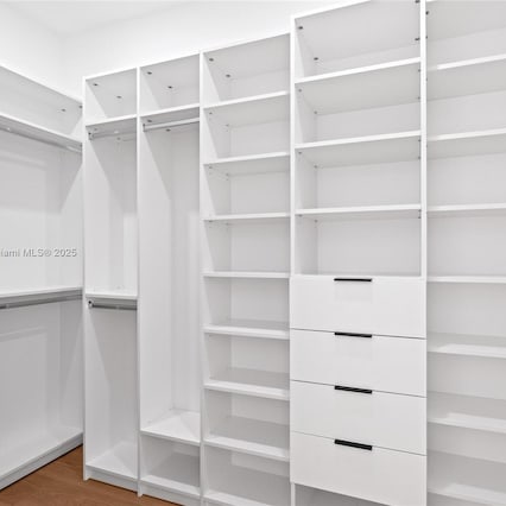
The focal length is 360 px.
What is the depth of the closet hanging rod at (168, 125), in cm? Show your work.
Endpoints: (143, 128), (199, 120)
Actual span: about 32.4 cm
Span in pixels = sqrt((199 - 143)^2 + (128 - 120)^2) = 57 px
Distance from the camera = focal length * actual span / span in pixels = 360 * 32.4 / 57 = 204.6 cm
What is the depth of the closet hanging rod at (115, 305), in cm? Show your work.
Endpoints: (88, 304), (136, 307)
Actual span: about 30.0 cm
Span in pixels = sqrt((136 - 88)^2 + (307 - 304)^2) = 48 px
Distance from the camera = focal length * actual span / span in pixels = 360 * 30.0 / 48 = 225.0 cm
